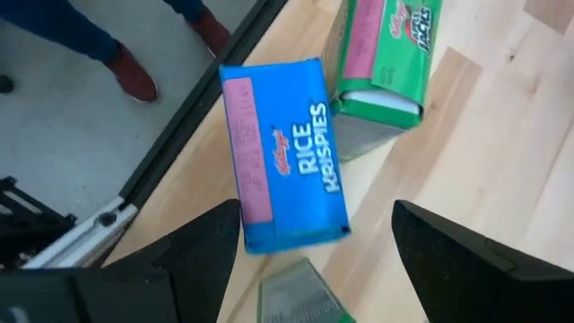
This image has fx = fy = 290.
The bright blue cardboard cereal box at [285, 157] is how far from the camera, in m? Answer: roughly 0.108 m
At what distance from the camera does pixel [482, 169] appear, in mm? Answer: roughly 245 mm
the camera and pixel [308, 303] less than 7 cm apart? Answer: nope
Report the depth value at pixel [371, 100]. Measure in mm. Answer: roughly 115 mm
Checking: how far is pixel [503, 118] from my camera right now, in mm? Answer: roughly 254 mm
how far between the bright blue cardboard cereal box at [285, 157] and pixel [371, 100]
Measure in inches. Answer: roughly 1.6 in
